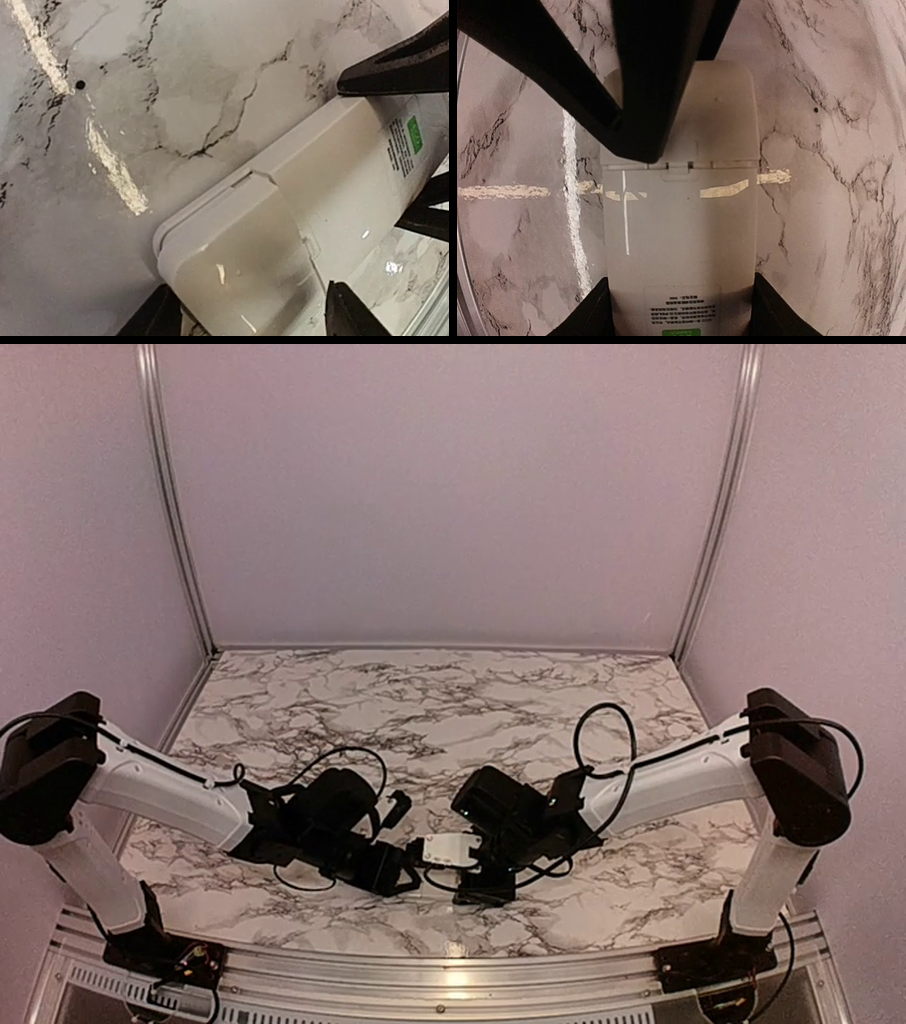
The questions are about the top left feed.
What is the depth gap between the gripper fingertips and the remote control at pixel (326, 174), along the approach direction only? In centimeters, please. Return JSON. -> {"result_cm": 2.3}
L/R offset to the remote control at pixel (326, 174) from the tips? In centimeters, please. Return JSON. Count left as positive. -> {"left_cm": -2.2}
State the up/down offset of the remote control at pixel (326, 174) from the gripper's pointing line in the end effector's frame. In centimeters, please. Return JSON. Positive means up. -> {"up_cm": 3.0}
